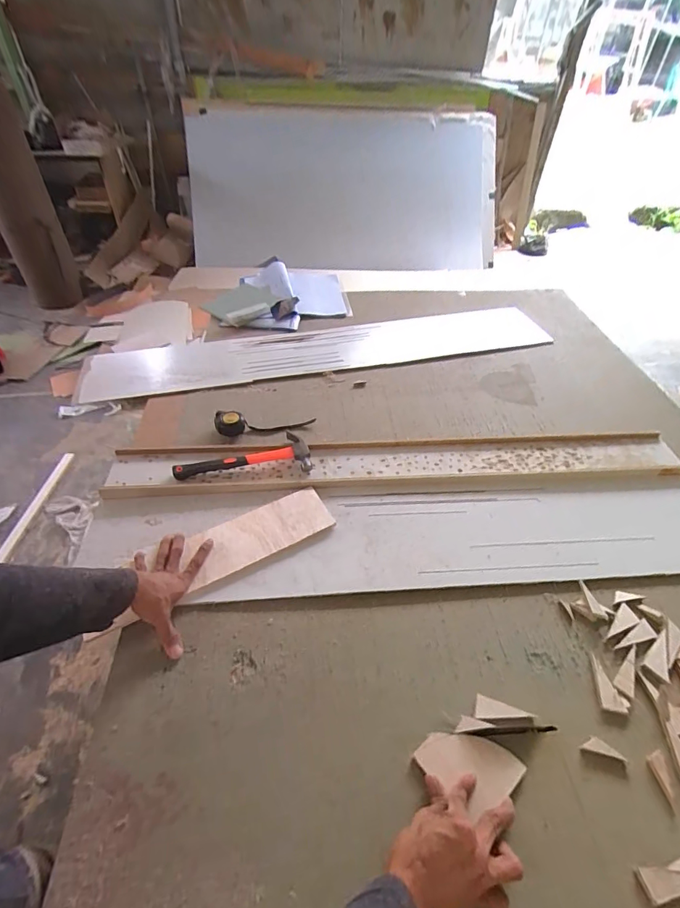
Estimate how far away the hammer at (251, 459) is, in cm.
86.7
